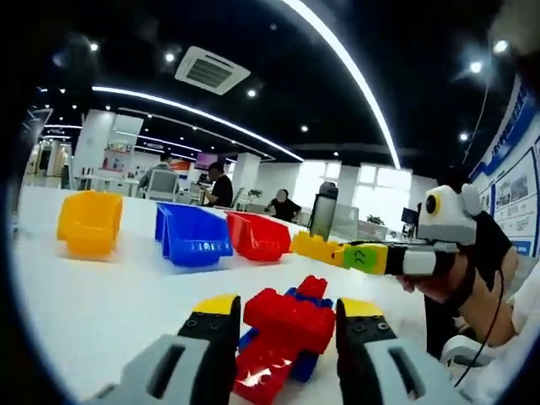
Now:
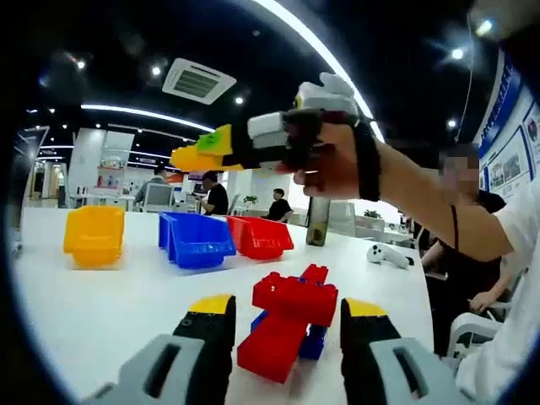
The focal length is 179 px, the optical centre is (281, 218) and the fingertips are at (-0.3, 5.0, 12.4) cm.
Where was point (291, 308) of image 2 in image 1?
[285, 329]
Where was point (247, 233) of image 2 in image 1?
[246, 233]
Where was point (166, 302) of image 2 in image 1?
[157, 302]
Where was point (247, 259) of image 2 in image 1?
[245, 260]
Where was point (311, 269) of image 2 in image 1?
[309, 281]
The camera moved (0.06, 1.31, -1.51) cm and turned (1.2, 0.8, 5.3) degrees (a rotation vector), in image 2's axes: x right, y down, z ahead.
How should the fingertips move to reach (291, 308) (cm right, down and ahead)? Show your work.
Match in image 1: (285, 329)
Lens distortion: too large to triangulate
Depth ≈ 11.4 cm
Right of the camera ≈ 0.7 cm
Down from the camera ≈ 6.3 cm
From the fingertips = (right, down, depth) - fingertips = (0.7, 6.3, 11.4) - (-0.3, 5.0, 12.4) = (1.0, 1.3, -1.0) cm
If I closed now, would that point be between the fingertips? maybe
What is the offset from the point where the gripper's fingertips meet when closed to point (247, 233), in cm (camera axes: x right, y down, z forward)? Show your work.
Match in image 1: (246, 233)
Lens distortion: small
With the camera's turn undone = (246, 233) rotated by (-1.2, -0.8, -5.3) degrees = (245, 240)
Parallax in y = 240 - 233 = 7 px, too small to triangulate
Depth ≈ 37.9 cm
Right of the camera ≈ -7.3 cm
Down from the camera ≈ 3.3 cm
From the fingertips = (right, down, depth) - fingertips = (-7.3, 3.3, 37.9) - (-0.3, 5.0, 12.4) = (-7.0, -1.7, 25.5) cm
If I closed now, would that point be between the fingertips? no
